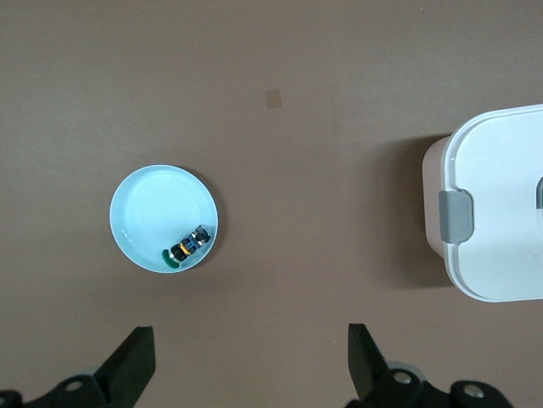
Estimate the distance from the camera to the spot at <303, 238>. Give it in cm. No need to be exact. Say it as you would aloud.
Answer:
fifty-six centimetres
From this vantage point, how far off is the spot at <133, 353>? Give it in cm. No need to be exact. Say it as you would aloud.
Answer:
thirteen centimetres
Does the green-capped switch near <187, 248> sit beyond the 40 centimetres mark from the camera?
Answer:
yes
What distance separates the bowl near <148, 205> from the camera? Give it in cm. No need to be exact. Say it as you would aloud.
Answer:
fifty-six centimetres
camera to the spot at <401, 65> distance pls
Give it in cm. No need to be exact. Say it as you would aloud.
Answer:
fifty-two centimetres
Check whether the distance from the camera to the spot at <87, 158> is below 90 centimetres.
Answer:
yes
